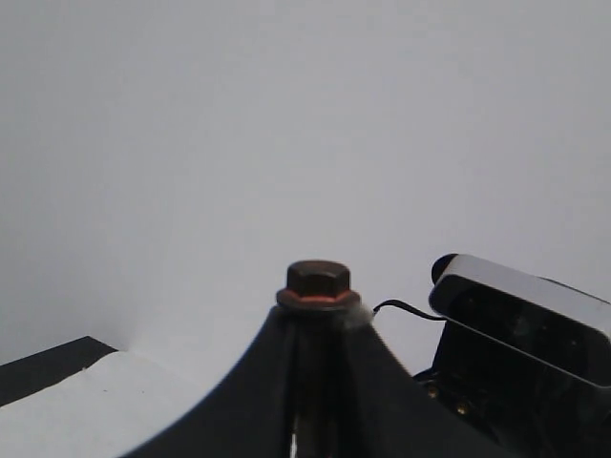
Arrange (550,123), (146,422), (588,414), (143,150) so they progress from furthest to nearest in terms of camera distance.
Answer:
(143,150)
(146,422)
(550,123)
(588,414)

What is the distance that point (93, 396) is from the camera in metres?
0.65

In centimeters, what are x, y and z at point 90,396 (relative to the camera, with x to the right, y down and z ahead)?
(-29.3, 25.5, 64.6)

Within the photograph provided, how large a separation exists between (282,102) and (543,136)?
33.0cm

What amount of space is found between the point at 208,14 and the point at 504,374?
0.62m

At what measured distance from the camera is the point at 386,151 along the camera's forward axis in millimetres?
612

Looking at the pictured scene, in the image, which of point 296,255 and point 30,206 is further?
point 30,206

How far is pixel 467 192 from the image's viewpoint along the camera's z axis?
587 millimetres

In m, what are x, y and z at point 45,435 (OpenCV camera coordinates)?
(-0.299, 0.261, 0.545)

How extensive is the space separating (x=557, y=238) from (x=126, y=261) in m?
0.62

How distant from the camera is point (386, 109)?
23.84 inches

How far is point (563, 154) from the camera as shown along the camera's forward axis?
549 millimetres

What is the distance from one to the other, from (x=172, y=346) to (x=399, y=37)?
1.866 feet

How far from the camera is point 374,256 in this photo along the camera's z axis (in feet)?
2.08

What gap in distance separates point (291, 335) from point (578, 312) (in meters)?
0.13

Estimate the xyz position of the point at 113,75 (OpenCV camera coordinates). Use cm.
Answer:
(-29.6, -20.4, 72.8)

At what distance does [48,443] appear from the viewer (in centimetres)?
53.5

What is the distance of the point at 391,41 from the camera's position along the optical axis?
59.3cm

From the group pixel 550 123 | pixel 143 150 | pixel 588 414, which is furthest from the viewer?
pixel 143 150

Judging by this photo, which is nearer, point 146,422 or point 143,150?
point 146,422

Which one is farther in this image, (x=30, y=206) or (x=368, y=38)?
(x=30, y=206)

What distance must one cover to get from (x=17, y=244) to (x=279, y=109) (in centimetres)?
53.1

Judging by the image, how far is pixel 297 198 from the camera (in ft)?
2.16
